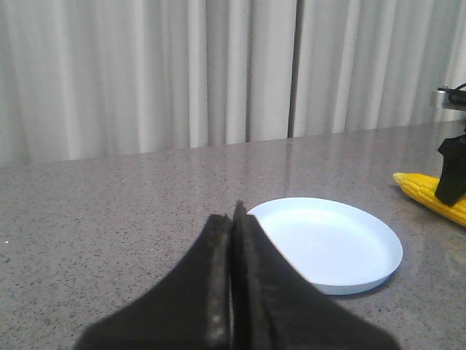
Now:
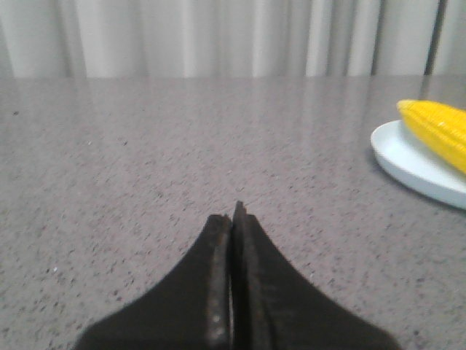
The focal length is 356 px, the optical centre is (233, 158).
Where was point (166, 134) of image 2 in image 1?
[51, 242]
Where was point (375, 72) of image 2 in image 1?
[247, 140]
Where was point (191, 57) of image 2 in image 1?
[74, 143]
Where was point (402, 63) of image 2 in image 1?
[267, 131]
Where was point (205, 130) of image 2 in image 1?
[92, 231]
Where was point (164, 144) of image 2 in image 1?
[50, 255]
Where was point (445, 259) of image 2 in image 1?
hidden
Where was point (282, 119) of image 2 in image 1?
[166, 206]
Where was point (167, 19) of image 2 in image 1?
[47, 109]
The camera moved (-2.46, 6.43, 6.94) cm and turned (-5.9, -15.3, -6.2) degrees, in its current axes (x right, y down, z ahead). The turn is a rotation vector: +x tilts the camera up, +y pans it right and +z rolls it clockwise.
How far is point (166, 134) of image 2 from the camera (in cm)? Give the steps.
In image 1: (51, 242)
Lens distortion: small
Corrected for the turn = (51, 242) rotated by (5.9, 15.3, 6.2) degrees = (155, 185)
Shift in y = 185 - 134 = 51 px
Pixels from centre = 185 - 158 = 27 px
Depth = (focal length · move down - pixels from centre · move ahead) / shift = (356 · 6.43 - 27 · 6.94) / 51 = (2289.08 - 187.38) / 51 = 2101.7 / 51 = 41.2 cm
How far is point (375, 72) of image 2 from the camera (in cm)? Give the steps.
In image 1: (247, 140)
Lens distortion: small
Corrected for the turn = (247, 140) rotated by (5.9, 15.3, 6.2) degrees = (350, 108)
Shift in y = 108 - 72 = 36 px
Pixels from centre = 108 - 158 = -50 px
Depth = (focal length · move down - pixels from centre · move ahead) / shift = (356 · 6.43 - (-50) · 6.94) / 36 = (2289.08 - (-347)) / 36 = 2636.08 / 36 = 73.2 cm
